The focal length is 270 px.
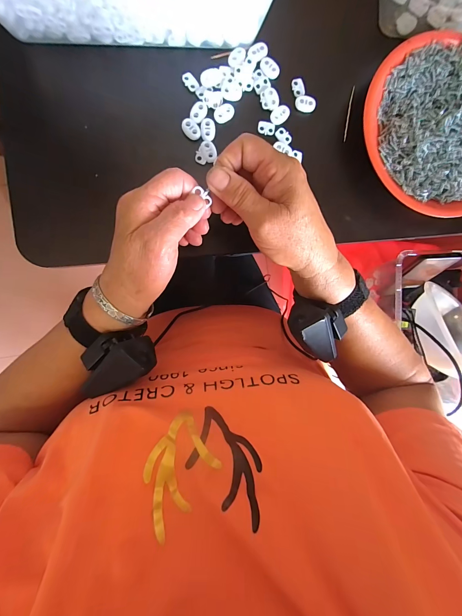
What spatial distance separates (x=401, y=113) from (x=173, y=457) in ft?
1.346

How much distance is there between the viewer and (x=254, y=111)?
0.942 feet

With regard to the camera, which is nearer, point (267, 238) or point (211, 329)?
point (267, 238)

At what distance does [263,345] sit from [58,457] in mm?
224

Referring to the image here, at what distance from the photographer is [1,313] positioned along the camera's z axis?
3.459ft

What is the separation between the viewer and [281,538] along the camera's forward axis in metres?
0.152

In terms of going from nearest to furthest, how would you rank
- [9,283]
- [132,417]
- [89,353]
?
[132,417] → [89,353] → [9,283]

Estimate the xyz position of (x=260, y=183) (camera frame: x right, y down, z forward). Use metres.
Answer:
(0.024, -0.098, 0.209)

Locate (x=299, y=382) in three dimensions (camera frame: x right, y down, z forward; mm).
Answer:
(56, 62, 225)

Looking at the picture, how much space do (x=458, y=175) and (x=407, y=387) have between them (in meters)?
0.245

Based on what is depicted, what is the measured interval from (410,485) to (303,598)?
0.273 feet

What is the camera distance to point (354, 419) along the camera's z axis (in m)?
0.194

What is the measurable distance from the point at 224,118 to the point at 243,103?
2.7cm

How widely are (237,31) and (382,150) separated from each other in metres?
0.199

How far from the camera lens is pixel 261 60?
0.280 meters

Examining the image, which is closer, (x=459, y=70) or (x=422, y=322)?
(x=459, y=70)

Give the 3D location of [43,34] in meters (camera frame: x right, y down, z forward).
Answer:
(-0.181, -0.264, 0.247)

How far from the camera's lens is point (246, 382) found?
0.225 meters

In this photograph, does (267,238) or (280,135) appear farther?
(280,135)

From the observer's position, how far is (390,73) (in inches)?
11.11

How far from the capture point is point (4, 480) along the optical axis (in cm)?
18.5

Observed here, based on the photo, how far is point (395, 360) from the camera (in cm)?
28.0

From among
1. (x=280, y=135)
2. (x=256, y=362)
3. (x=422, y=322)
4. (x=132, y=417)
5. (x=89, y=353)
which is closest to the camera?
(x=132, y=417)
